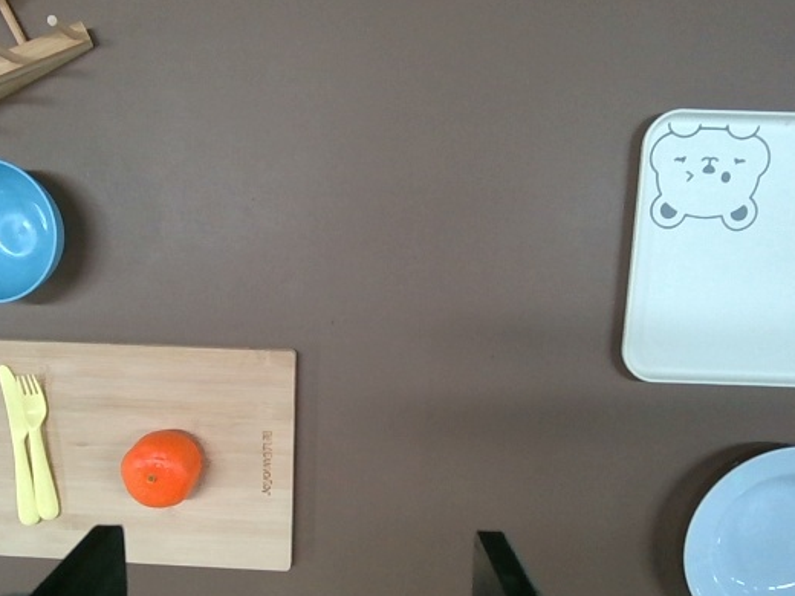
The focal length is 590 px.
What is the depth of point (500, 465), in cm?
62.1
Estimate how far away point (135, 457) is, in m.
0.57
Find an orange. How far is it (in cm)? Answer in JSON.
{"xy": [161, 466], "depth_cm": 56.2}
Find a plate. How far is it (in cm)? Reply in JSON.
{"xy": [752, 550], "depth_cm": 61.6}
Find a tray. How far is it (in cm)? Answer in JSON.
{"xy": [725, 268], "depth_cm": 58.4}
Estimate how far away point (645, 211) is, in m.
0.58
